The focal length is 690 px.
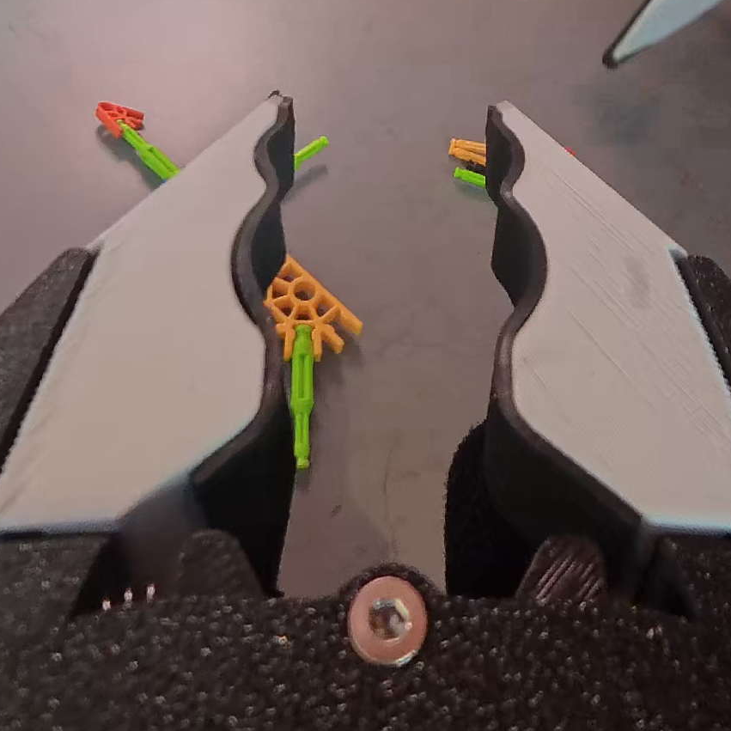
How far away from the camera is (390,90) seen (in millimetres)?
252

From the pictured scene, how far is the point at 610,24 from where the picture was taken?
11.86 inches

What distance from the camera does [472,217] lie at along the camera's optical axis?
23.2 centimetres

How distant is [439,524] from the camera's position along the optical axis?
18.9 centimetres

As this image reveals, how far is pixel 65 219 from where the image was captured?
20.2 cm

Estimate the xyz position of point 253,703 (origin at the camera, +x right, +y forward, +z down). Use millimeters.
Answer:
(-7, 56, 21)

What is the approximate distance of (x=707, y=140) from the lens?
0.28 metres

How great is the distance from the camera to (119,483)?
0.236 feet

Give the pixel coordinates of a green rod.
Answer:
[303, 396]

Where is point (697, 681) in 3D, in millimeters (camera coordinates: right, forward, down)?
(24, 56, 21)

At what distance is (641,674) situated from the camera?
5.6 cm
